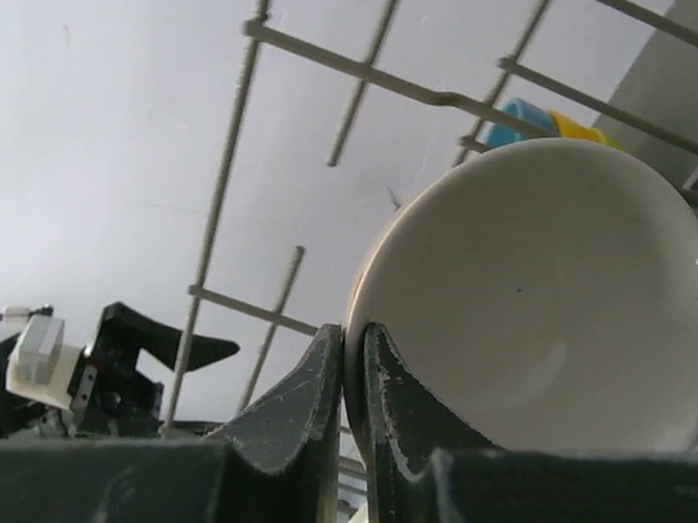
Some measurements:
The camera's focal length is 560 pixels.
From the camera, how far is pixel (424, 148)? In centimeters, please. 62.2 cm
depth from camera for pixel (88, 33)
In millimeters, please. 607 mm
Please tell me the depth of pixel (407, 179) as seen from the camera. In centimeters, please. 64.6 cm
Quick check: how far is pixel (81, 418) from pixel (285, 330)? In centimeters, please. 36.5 cm
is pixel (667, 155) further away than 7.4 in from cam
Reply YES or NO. YES
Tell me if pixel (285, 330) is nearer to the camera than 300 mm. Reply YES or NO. NO
